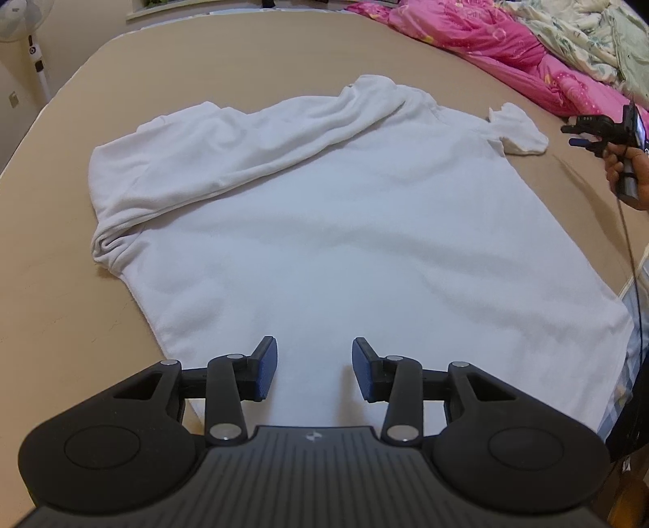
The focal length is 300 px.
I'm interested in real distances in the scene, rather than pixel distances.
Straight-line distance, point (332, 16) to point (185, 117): 1163 mm.
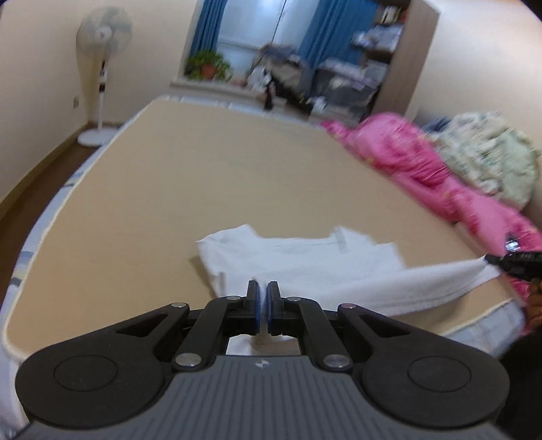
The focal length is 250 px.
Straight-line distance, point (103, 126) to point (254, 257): 2191 mm.
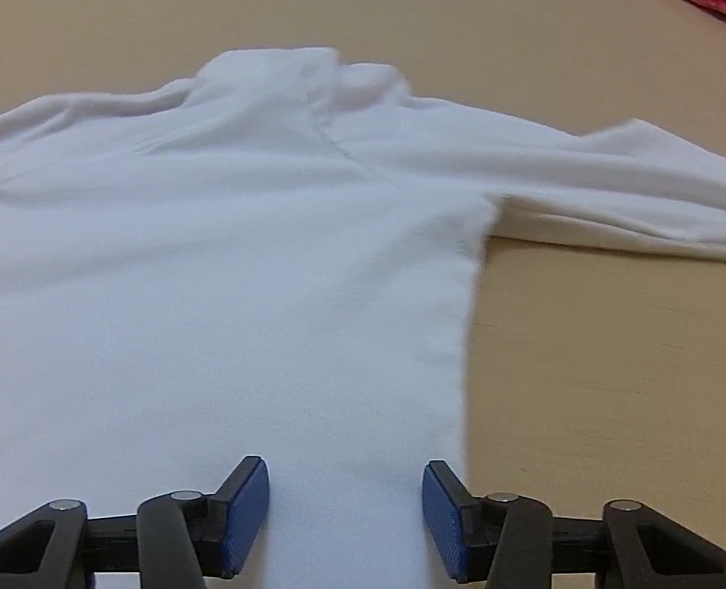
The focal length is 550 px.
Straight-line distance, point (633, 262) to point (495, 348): 104 mm.
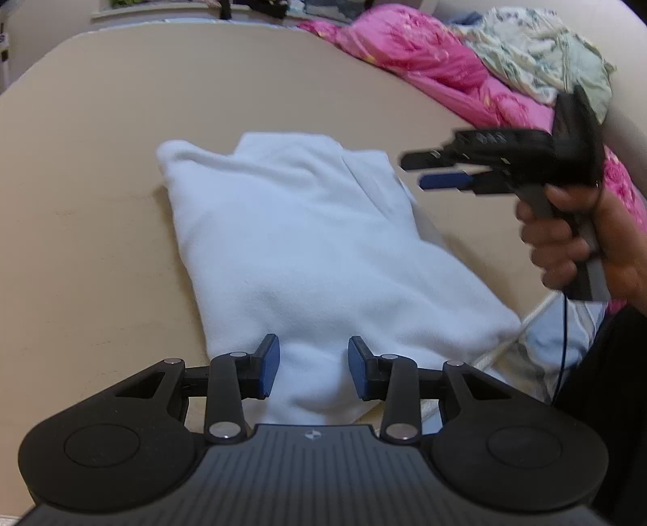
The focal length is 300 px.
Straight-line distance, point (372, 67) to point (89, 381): 1234 mm.
